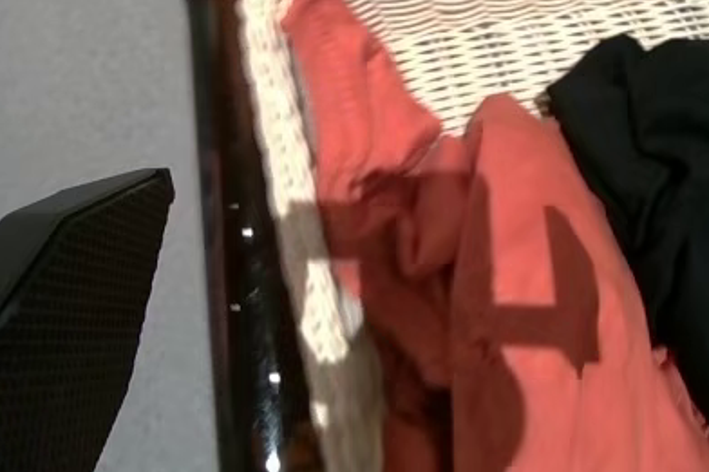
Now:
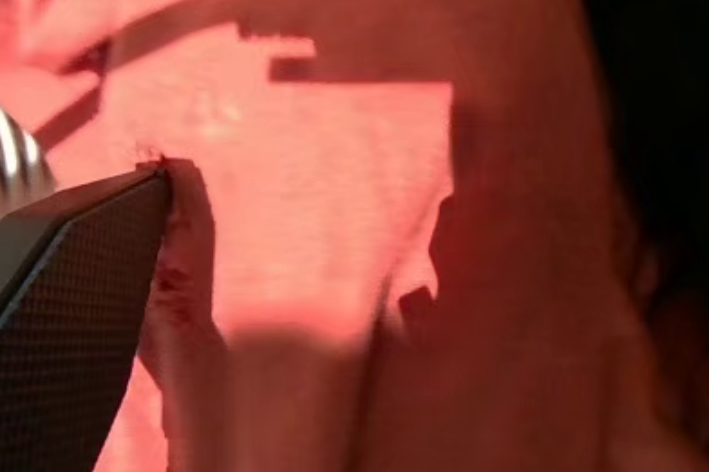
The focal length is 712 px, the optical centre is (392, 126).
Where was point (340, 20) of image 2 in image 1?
[522, 218]
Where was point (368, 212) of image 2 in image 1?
[544, 290]
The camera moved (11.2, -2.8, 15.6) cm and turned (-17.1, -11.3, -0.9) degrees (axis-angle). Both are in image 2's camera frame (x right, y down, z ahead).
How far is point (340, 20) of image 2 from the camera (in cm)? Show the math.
Same point in image 1: (522, 218)
Lens distortion: small
Corrected for the turn = (522, 218) rotated by (17.1, 11.3, 0.9) degrees = (677, 6)
Parallax in x = 677 - 340 = 337 px
Pixels from centre = 677 - 392 = 285 px
Depth = (focal length · move right - pixels from centre · move ahead) / parallax = (712 · 11.2 - 285 · 15.6) / 337 = (7974.4 - 4446) / 337 = 3528.4 / 337 = 10.5 cm
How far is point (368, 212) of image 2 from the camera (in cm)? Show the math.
Same point in image 1: (544, 290)
Lens distortion: small
Corrected for the turn = (544, 290) rotated by (17.1, 11.3, 0.9) degrees = (693, 81)
Parallax in x = 693 - 368 = 325 px
Pixels from centre = 693 - 392 = 301 px
Depth = (focal length · move right - pixels from centre · move ahead) / parallax = (712 · 11.2 - 301 · 15.6) / 325 = (7974.4 - 4695.6) / 325 = 3278.8 / 325 = 10.1 cm
